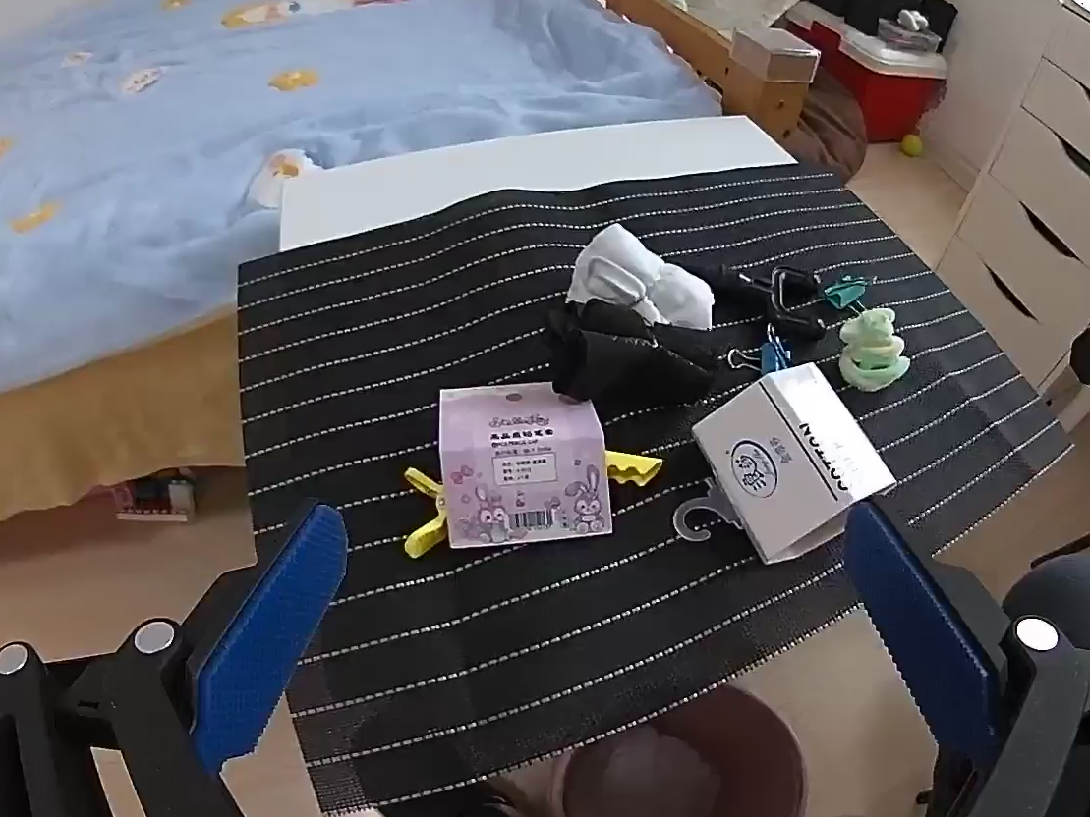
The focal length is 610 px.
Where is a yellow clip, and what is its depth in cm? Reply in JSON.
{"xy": [640, 470], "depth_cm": 23.4}
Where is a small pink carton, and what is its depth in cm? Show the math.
Location: (520, 448)
Opposite edges: (441, 470), (604, 454)
Span in pixels = √((604 - 441)² + (470 - 454)²) = 164 px
Real span ≈ 6.3 cm
Distance = focal length · real span / span in pixels = 610 · 6.3 / 164 = 23.4 cm
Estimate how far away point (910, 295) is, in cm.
35.8
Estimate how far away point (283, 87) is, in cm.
64.0
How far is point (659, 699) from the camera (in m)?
0.188
